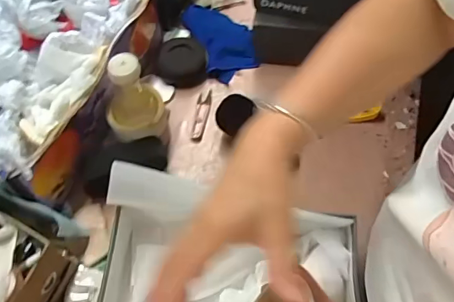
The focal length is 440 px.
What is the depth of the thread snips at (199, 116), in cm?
73.7
